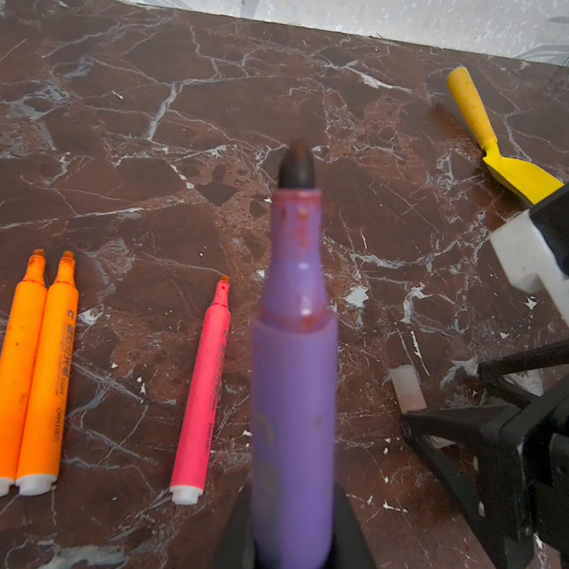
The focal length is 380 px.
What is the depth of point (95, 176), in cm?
27.2
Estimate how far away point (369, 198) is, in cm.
33.6
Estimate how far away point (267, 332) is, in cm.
5.4
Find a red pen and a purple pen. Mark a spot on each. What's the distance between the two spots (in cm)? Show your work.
Red pen: at (192, 454), depth ≈ 18.1 cm
Purple pen: at (294, 329), depth ≈ 5.3 cm
Difference across the image ≈ 8.3 cm
Depth difference = 18.1 − 5.3 = 12.8 cm
Distance = √(difference across the image² + depth difference²) = √(8.3² + 12.8²) = 15.3 cm
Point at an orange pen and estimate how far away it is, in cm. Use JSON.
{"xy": [0, 444], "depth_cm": 16.4}
